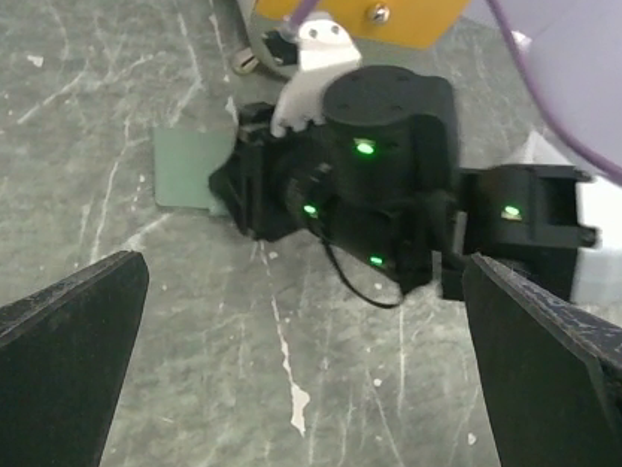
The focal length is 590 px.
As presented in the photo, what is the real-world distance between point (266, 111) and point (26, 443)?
12.37 inches

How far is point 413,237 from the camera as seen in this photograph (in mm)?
335

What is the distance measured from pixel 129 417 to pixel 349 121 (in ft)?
0.819

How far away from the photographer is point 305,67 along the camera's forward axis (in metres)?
0.353

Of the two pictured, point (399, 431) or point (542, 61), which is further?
point (542, 61)

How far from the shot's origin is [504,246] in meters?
0.307

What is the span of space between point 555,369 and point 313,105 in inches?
12.09

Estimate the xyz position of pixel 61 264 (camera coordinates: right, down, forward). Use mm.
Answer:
(-177, 22, 420)

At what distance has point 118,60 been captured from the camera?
534 millimetres

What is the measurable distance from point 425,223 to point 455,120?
6.0cm

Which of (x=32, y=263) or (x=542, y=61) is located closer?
(x=32, y=263)

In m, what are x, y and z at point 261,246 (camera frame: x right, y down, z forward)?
(-0.043, 0.011, 0.516)

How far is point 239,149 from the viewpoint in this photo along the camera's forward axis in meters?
0.405

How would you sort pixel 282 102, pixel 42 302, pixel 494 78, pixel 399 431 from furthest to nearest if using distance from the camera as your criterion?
pixel 494 78 > pixel 399 431 > pixel 282 102 > pixel 42 302

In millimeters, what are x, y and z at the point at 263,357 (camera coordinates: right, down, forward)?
(-37, 96, 466)

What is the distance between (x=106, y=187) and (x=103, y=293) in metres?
0.370

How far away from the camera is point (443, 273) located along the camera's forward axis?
32.9 cm

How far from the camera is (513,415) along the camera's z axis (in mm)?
94

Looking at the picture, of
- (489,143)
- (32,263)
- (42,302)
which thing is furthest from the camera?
(489,143)

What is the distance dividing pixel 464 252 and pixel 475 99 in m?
0.576

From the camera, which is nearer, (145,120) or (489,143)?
(145,120)

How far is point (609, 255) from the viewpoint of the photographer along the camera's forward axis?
0.295m

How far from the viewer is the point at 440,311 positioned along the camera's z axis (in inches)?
23.26
